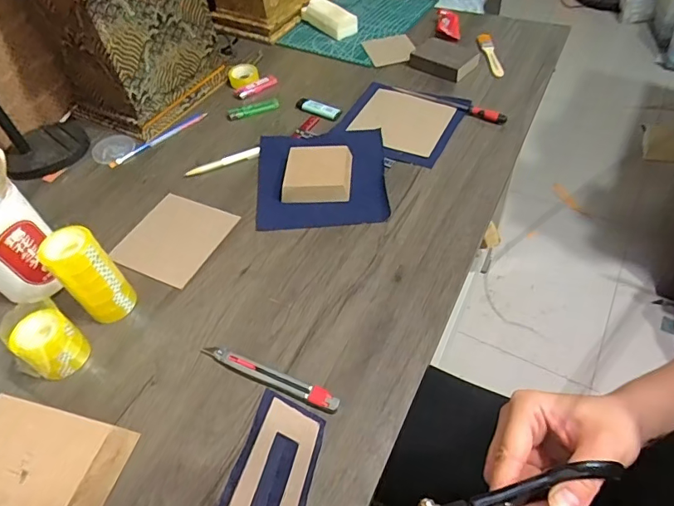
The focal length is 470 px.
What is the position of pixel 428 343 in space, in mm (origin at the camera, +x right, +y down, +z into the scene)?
(96, 94, 491)

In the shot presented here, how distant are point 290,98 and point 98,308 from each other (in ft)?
1.461

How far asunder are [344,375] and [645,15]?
2489 millimetres

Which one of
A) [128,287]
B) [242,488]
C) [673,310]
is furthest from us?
[673,310]

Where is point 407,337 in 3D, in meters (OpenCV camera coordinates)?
(0.074, 0.089, 0.495)

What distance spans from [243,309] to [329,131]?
33.3 centimetres

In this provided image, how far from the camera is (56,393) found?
0.490 m

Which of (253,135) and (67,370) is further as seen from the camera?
(253,135)

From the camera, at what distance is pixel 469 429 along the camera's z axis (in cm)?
52.6

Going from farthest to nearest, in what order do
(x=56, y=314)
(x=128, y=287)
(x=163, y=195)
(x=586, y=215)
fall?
(x=586, y=215)
(x=163, y=195)
(x=128, y=287)
(x=56, y=314)

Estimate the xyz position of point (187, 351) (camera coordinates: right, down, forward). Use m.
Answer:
(-0.157, 0.104, 0.499)

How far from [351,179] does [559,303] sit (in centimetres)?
96.9

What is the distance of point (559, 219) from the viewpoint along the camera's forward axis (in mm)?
1517

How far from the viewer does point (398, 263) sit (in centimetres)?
55.2

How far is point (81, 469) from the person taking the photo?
40.2 centimetres

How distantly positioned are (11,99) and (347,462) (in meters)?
0.731

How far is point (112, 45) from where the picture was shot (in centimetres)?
64.8

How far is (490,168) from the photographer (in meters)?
0.644

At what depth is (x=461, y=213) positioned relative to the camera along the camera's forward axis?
590mm

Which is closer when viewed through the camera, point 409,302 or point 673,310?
point 409,302

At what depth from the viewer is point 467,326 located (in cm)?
128.3

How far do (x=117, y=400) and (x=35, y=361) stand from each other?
8.5cm

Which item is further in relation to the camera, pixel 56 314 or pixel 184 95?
pixel 184 95
